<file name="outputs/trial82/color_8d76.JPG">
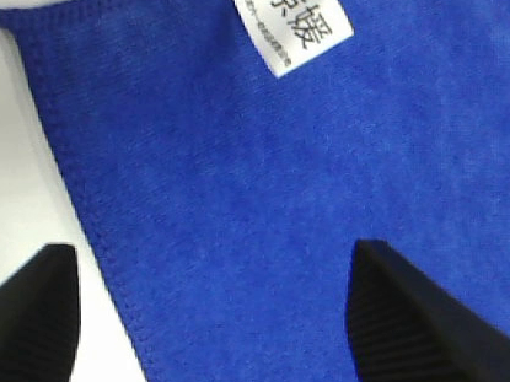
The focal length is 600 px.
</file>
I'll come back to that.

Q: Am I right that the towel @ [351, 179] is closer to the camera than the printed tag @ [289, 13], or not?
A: no
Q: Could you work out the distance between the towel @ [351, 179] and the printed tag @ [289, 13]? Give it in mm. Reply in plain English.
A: Roughly 65 mm in a straight line.
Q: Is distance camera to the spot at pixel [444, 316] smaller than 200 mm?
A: yes
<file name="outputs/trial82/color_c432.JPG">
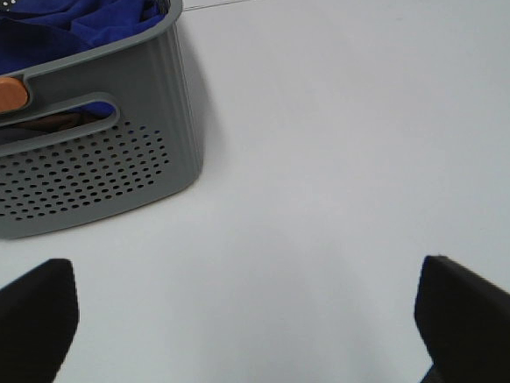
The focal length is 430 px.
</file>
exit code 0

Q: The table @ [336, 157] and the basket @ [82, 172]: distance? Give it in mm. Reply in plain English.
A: They're about 261 mm apart.
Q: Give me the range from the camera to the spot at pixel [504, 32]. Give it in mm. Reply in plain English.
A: Close to 597 mm.
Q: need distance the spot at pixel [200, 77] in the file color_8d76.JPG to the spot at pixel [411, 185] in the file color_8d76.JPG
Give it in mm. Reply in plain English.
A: About 92 mm, straight-line.
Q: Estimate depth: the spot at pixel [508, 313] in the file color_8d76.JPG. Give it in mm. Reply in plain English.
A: Estimated at 267 mm.
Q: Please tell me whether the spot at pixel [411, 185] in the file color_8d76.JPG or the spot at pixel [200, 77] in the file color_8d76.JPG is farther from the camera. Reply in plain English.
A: The farther one is the spot at pixel [411, 185] in the file color_8d76.JPG.
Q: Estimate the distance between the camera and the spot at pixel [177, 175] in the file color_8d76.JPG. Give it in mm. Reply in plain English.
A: The camera is 176 mm from the spot at pixel [177, 175] in the file color_8d76.JPG.
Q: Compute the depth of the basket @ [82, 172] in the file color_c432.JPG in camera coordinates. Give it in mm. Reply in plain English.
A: Somewhere near 374 mm.
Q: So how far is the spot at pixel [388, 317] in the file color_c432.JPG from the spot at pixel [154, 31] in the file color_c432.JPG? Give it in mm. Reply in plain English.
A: Around 289 mm, point to point.
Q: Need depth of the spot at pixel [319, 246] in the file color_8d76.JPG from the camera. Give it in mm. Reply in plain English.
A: Approximately 209 mm.
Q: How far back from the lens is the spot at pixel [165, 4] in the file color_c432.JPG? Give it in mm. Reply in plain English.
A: It's 418 mm away.
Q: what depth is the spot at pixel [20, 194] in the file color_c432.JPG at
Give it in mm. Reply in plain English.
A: Depth: 373 mm.
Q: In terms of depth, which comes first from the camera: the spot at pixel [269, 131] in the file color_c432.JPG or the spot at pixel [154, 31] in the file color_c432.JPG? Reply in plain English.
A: Should be the spot at pixel [154, 31] in the file color_c432.JPG.
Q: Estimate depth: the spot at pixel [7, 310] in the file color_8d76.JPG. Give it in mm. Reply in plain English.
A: The spot at pixel [7, 310] in the file color_8d76.JPG sits about 90 mm away.
